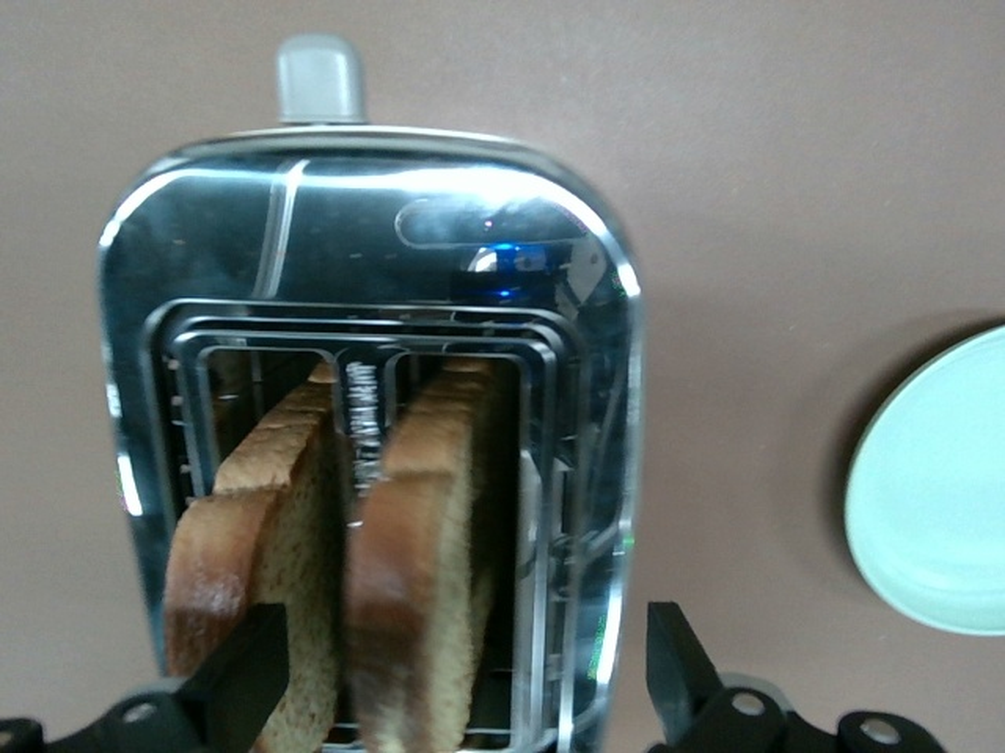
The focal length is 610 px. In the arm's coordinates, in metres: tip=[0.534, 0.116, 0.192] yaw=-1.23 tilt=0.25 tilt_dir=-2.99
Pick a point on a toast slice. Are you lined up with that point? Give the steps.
Toast slice: pixel (256, 542)
Where the gripper would land: (469, 613)
Gap right in the image: about -0.050 m
Gap up in the image: about 0.028 m
Image right, in the arm's axes = (cos(yaw), sin(yaw)) = (cos(-1.23), sin(-1.23)) = (0.334, -0.942)
Image up, in the arm's axes = (-sin(yaw), cos(yaw)) = (0.942, 0.334)
Move = gap right * image right + gap up * image up = -0.050 * (0.334, -0.942) + 0.028 * (0.942, 0.334) = (0.010, 0.056) m
New position = tip + move = (0.534, 0.116) + (0.010, 0.056) = (0.544, 0.172) m
Distance to move = sqrt(0.010^2 + 0.056^2) = 0.057 m
Lined up (within 0.02 m)? 0.057 >= 0.02, so no
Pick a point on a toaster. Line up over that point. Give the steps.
Toaster: pixel (374, 251)
Where the gripper would land: (469, 613)
Gap right in the image: about -0.022 m
Gap up in the image: about 0.095 m
Image right, in the arm's axes = (cos(yaw), sin(yaw)) = (cos(-1.23), sin(-1.23)) = (0.334, -0.942)
Image up, in the arm's axes = (-sin(yaw), cos(yaw)) = (0.942, 0.334)
Move = gap right * image right + gap up * image up = -0.022 * (0.334, -0.942) + 0.095 * (0.942, 0.334) = (0.082, 0.052) m
New position = tip + move = (0.534, 0.116) + (0.082, 0.052) = (0.616, 0.168) m
Distance to move = sqrt(0.082^2 + 0.052^2) = 0.097 m
Lined up before the move (within 0.02 m)? 0.097 >= 0.02, so no
